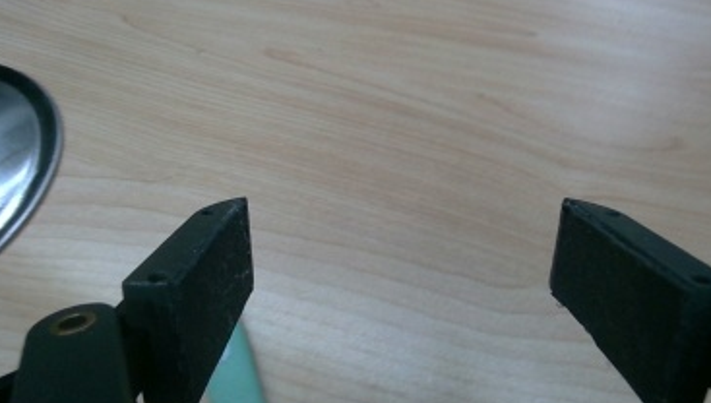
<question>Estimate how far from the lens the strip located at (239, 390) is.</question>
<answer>5.6 inches, roughly.</answer>
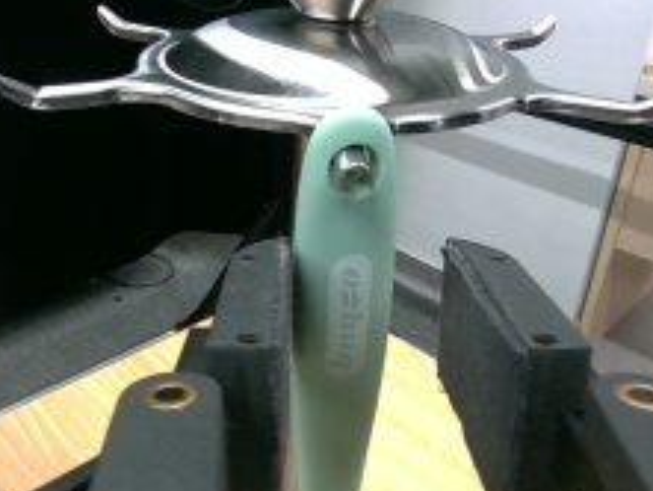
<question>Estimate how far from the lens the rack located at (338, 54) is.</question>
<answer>5.0 inches, roughly.</answer>
